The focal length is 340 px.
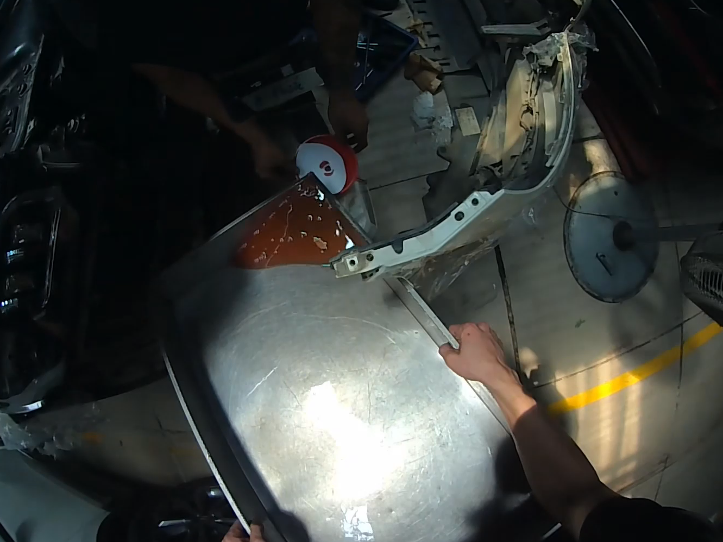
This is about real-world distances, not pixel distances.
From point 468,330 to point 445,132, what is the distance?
80.2 centimetres

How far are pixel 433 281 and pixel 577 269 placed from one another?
2.484ft

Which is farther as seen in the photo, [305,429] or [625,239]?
[625,239]

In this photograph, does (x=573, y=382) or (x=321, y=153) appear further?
(x=573, y=382)

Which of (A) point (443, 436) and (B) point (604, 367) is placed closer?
(A) point (443, 436)

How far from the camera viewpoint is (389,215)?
3.672 ft

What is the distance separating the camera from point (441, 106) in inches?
40.44

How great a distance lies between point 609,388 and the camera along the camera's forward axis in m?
0.97

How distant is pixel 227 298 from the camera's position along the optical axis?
69.9cm

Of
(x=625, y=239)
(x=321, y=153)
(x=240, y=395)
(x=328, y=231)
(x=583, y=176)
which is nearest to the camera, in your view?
(x=240, y=395)

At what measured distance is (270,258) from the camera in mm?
718

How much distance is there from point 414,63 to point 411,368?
969mm

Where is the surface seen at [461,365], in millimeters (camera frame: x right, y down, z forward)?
(140, 133, 443)

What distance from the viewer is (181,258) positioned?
0.70 meters

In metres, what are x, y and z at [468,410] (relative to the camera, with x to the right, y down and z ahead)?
(0.186, 0.244, 0.527)

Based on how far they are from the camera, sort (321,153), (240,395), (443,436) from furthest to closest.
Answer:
(321,153) > (240,395) > (443,436)

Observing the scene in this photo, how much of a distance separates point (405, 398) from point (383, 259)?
0.27 m

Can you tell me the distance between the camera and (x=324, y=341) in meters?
0.63

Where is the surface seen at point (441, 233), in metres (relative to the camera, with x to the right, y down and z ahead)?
(0.100, -0.047, 0.413)

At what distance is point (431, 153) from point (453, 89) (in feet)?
0.82

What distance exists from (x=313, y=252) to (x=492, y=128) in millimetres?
550

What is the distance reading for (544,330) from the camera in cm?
103.1

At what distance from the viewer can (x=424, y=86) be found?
40.30 inches
